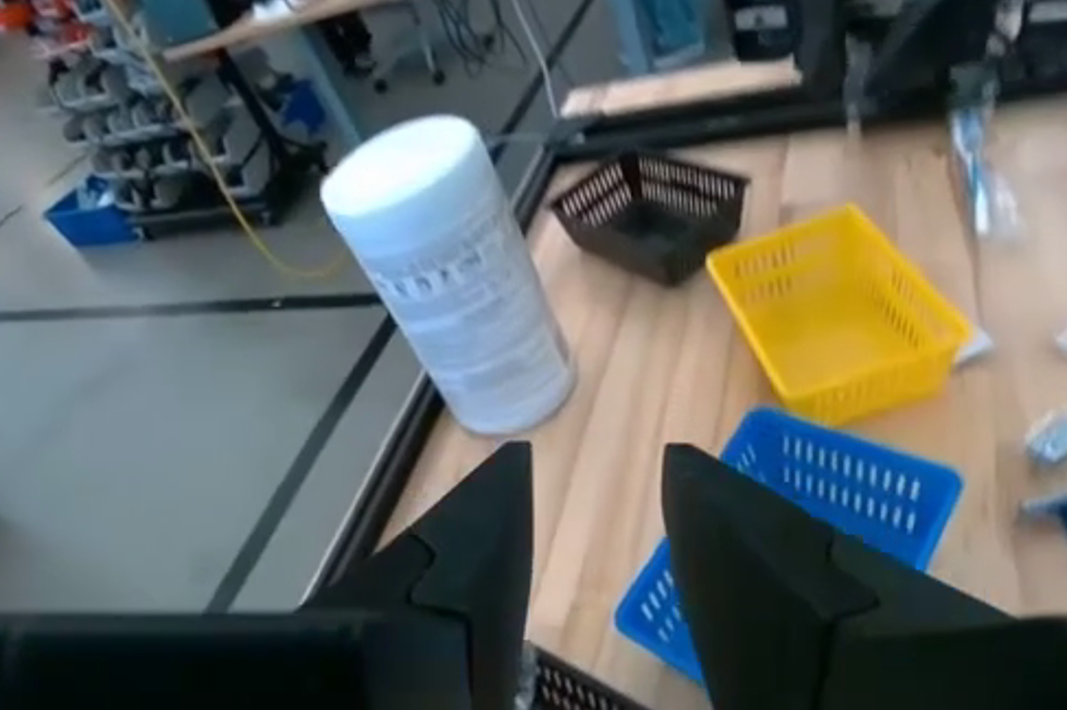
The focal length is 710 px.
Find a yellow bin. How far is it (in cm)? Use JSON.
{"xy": [853, 329], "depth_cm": 49.5}
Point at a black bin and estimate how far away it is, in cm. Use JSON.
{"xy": [654, 207], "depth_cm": 68.0}
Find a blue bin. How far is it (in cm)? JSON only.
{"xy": [864, 485], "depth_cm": 38.5}
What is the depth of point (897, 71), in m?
0.335
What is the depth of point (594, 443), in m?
0.506
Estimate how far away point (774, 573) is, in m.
0.066
